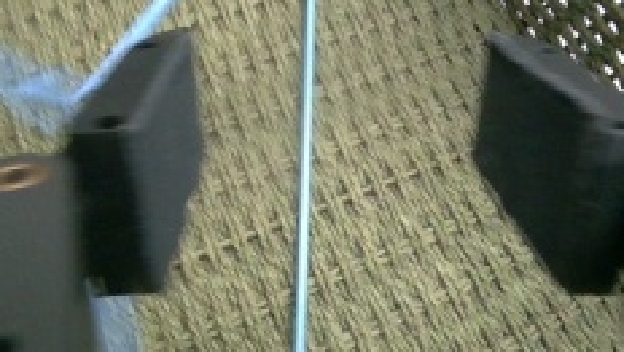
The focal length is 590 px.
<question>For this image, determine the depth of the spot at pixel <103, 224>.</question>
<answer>8.3 cm</answer>
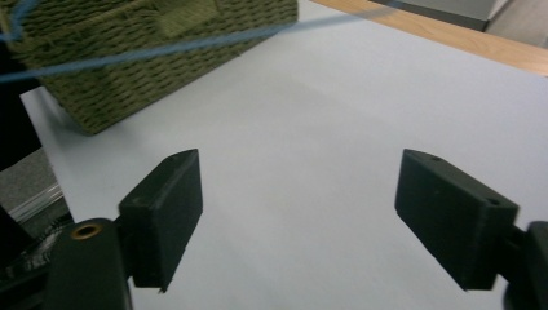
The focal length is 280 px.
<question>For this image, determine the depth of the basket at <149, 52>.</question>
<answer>35.4 cm</answer>
